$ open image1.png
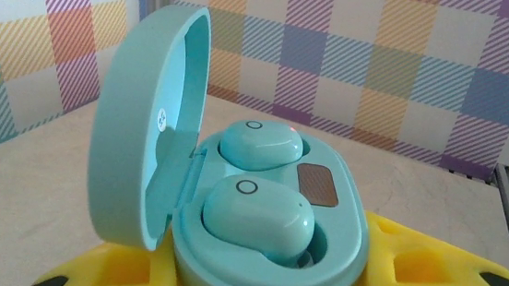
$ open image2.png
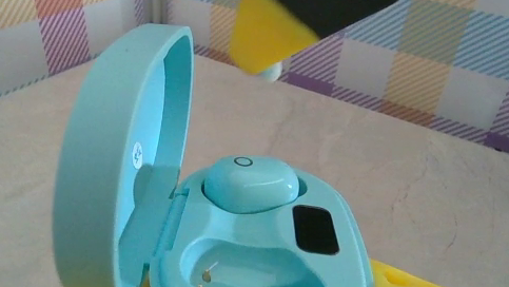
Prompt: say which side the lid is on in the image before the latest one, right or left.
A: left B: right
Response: A

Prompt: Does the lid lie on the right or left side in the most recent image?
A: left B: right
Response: A

